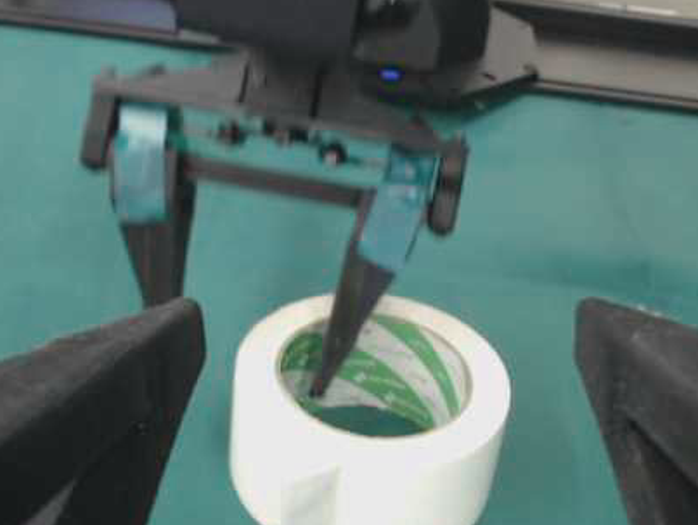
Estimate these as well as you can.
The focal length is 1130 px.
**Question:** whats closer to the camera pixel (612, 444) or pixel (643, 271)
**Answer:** pixel (612, 444)

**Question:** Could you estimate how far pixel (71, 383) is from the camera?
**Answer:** 4.4 inches

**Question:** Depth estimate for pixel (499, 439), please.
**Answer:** 16.3 inches

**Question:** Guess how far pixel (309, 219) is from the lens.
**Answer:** 24.3 inches

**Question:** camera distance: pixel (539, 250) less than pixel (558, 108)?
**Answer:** yes

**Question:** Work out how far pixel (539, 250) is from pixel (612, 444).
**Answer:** 18.8 inches

